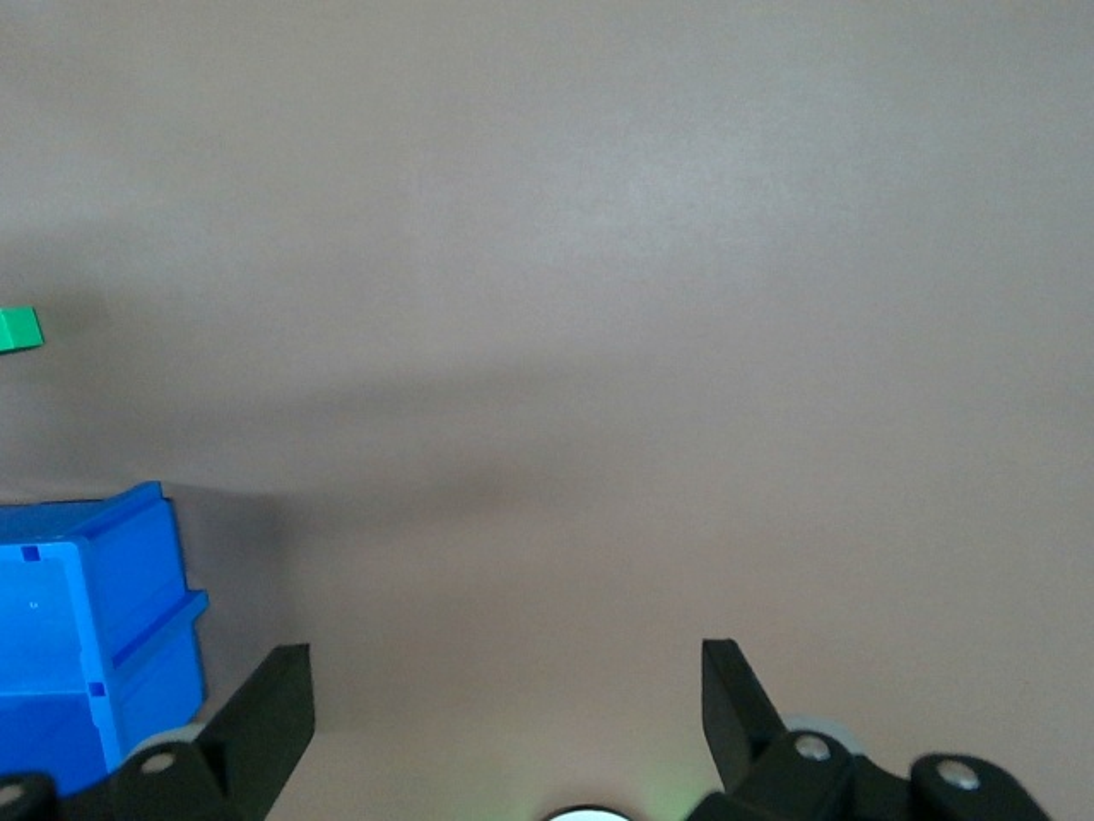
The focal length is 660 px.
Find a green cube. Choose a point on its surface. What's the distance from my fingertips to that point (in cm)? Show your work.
Where the fingertips would meet: at (507, 654), depth ~ 16.4 cm
Green cube: at (16, 325), depth ~ 57.6 cm
Ahead = object depth - fingertip depth = 57.6 - 16.4 = 41.2 cm
Right of the fingertips ~ -46.0 cm
Down from the fingertips ~ -13.7 cm
Straight-line distance = sqrt(ahead**2 + right**2 + down**2) = sqrt(41.2**2 + (-46.0)**2 + (-13.7)**2) = 63.3 cm
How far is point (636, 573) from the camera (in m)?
0.635
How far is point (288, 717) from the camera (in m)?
0.136
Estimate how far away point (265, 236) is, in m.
0.583
